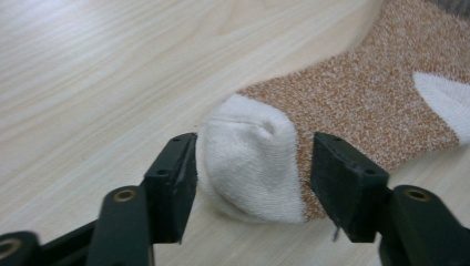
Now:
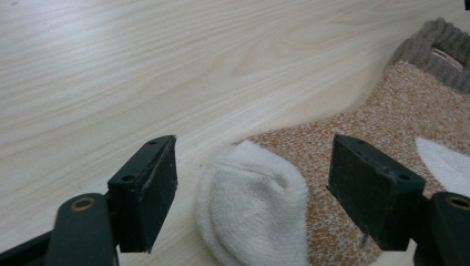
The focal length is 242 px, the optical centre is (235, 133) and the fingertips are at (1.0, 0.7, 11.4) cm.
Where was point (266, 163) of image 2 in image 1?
[254, 112]
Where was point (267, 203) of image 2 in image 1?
[258, 150]
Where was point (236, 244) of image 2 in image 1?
[232, 191]
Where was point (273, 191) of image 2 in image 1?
[262, 138]
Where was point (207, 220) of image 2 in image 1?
[204, 173]
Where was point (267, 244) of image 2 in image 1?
[262, 188]
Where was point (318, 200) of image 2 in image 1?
[308, 142]
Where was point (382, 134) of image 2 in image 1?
[377, 73]
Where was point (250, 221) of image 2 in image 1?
[243, 170]
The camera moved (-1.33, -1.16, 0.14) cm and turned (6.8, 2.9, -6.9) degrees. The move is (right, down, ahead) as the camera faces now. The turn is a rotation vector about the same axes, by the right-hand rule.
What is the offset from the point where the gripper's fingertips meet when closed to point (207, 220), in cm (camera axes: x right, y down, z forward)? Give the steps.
In image 1: (204, 173)
Lens distortion: small
With the camera's turn undone = (204, 173) rotated by (-6.8, -2.9, 6.9) degrees = (184, 199)
Parallax in x = 184 − 207 = -23 px
Pixels from centre = 184 − 235 = -51 px
Depth = (focal length × move right − pixels from centre × move ahead) ÷ parallax = (242 × (-1.33) − (-51) × 0.14) ÷ (-23) = (-321.86 − (-7.14)) ÷ (-23) = -314.72 ÷ (-23) = 13.7 cm
Right of the camera = (x − centre x) × depth ÷ focal length = (207 − 235) × 13.7 ÷ 242 = -1.6 cm
Down from the camera = (y − centre y) × depth ÷ focal length = (220 − 133) × 13.7 ÷ 242 = 4.9 cm
Offset = (right, down, depth) − fingertips = (-1.6, 4.9, 13.7) − (1.0, 0.7, 11.4) = (-2.6, 4.2, 2.3) cm
Is that point where the fingertips would close? no
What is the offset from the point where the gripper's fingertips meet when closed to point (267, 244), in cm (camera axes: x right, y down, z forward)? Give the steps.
In image 1: (262, 188)
Lens distortion: small
With the camera's turn undone = (262, 188) rotated by (-6.8, -2.9, 6.9) degrees = (242, 221)
Parallax in x = 242 − 267 = -25 px
Pixels from centre = 242 − 235 = 7 px
Depth = (focal length × move right − pixels from centre × move ahead) ÷ parallax = (242 × (-1.33) − 7 × 0.14) ÷ (-25) = (-321.86 − 0.98) ÷ (-25) = -322.84 ÷ (-25) = 12.9 cm
Right of the camera = (x − centre x) × depth ÷ focal length = (267 − 235) × 12.9 ÷ 242 = 1.7 cm
Down from the camera = (y − centre y) × depth ÷ focal length = (244 − 133) × 12.9 ÷ 242 = 5.9 cm
Offset = (right, down, depth) − fingertips = (1.7, 5.9, 12.9) − (1.0, 0.7, 11.4) = (0.7, 5.2, 1.5) cm
Is that point where the fingertips would close? no
